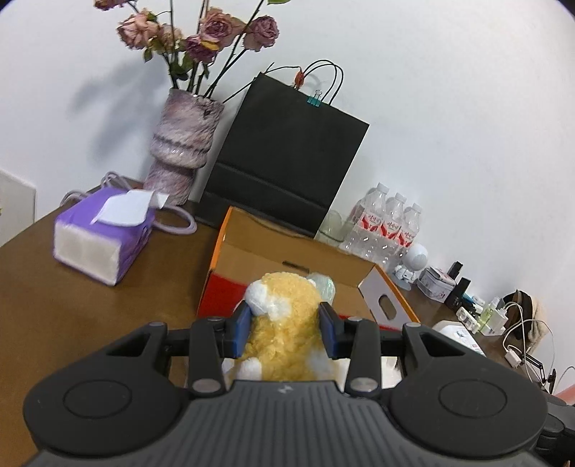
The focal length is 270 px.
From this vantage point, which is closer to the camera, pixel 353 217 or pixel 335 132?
pixel 335 132

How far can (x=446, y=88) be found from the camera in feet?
1.867

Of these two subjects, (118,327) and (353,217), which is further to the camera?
(353,217)

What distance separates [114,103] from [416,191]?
86.2 cm

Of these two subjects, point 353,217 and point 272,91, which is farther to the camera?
point 353,217

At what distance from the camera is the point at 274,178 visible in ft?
1.761

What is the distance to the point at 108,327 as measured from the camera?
0.743 ft

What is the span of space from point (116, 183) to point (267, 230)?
0.370 meters

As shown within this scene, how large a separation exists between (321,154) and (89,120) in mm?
621

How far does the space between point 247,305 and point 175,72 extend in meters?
0.488

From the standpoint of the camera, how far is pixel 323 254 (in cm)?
53.7

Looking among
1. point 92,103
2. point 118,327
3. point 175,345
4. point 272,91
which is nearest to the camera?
point 175,345

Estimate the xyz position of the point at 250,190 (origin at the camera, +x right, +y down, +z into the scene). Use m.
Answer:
(-0.072, -0.103, 0.539)

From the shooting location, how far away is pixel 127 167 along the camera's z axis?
1.943ft

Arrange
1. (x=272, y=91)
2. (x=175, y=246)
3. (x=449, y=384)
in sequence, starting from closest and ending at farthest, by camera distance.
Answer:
(x=449, y=384) < (x=175, y=246) < (x=272, y=91)

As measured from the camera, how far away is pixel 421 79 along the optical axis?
1.835 feet

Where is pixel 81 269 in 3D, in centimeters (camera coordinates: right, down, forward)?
(-25.4, 3.5, 26.0)

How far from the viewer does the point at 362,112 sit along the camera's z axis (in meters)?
0.596

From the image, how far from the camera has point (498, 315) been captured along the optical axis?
25.62 inches

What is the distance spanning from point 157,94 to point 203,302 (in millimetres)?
539

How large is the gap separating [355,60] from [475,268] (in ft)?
2.740

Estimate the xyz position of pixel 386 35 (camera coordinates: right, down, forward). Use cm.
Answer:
(25.9, -53.3, 50.5)

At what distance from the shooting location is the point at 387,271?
2.475 feet
